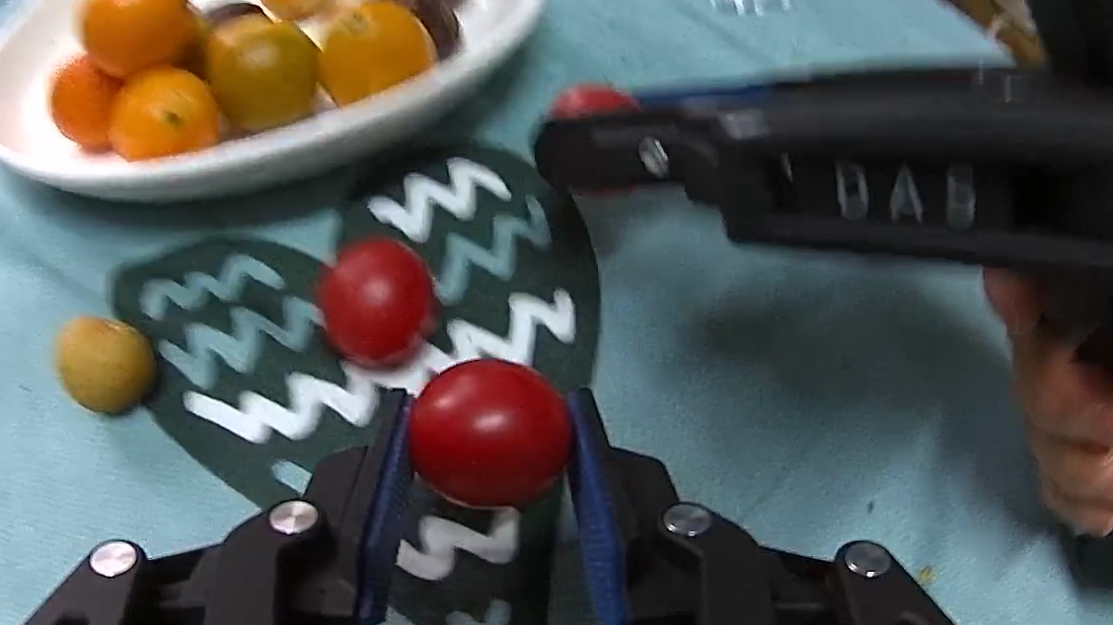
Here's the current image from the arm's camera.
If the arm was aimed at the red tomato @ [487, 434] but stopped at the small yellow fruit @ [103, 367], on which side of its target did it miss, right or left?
Left.

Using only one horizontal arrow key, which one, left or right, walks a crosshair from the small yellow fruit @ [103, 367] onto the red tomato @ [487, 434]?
Right.

